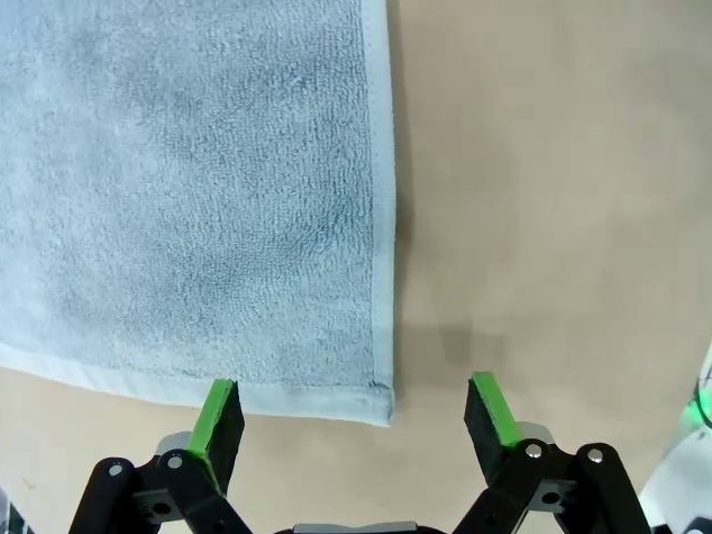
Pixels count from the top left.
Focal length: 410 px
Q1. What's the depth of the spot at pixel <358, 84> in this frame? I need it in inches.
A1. Approximately 4.9 inches.

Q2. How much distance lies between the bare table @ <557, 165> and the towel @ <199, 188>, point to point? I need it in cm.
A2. 12.9 centimetres

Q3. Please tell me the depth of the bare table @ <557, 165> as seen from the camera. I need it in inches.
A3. 5.0 inches.

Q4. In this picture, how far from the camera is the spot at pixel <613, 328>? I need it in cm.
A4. 14.3 centimetres from the camera.

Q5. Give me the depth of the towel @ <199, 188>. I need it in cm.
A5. About 14.2 centimetres.

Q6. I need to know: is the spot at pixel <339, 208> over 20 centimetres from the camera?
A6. no

